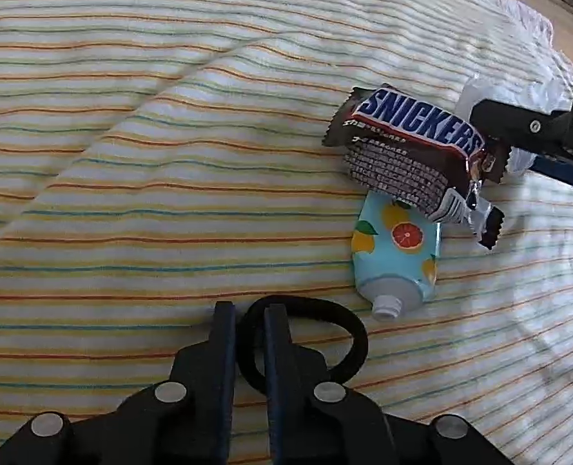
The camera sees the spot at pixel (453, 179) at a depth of 5 inches.
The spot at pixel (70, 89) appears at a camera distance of 5 inches.
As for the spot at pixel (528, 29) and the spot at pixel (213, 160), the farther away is the spot at pixel (528, 29).
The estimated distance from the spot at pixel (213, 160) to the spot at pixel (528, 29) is 15 inches.
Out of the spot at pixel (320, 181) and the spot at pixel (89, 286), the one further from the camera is the spot at pixel (320, 181).
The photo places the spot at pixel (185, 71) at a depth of 6 inches.
